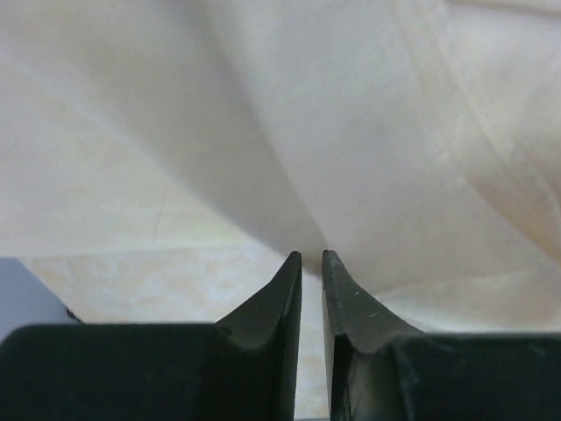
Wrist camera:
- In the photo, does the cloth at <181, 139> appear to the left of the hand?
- Yes
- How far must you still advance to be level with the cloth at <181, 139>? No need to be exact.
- Roughly 0.06 m ahead of the tips.
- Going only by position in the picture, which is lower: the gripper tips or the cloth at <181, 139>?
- In the picture, the gripper tips appear lower than the cloth at <181, 139>.
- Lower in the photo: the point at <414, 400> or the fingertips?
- The point at <414, 400> is lower in the photo.
